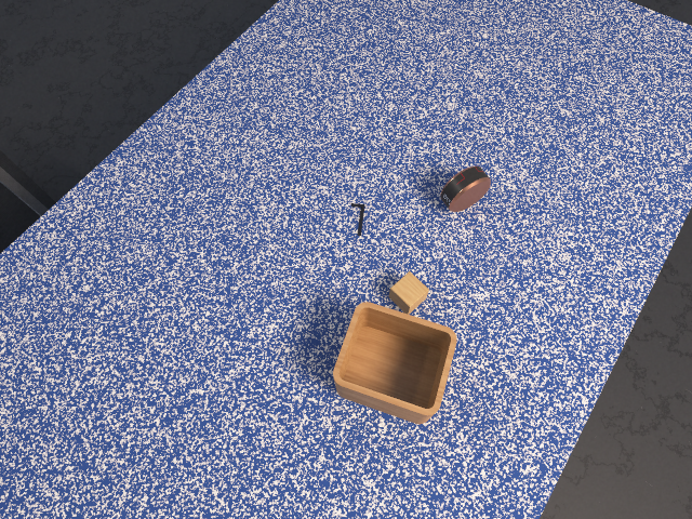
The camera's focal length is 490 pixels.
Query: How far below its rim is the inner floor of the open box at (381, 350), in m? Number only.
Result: 0.091
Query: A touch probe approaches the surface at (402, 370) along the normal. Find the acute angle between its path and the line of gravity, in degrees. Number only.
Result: 0
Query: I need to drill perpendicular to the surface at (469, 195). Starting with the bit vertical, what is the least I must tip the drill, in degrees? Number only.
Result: 89
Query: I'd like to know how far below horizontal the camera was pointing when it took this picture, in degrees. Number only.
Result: 65
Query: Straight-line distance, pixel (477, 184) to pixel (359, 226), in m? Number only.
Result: 0.211
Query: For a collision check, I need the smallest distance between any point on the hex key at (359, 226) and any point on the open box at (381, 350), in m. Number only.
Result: 0.158
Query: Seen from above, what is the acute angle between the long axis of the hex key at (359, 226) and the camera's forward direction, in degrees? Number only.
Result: 10
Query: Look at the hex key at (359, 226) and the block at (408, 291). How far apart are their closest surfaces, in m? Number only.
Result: 0.115
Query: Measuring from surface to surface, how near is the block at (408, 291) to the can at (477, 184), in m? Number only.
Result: 0.141
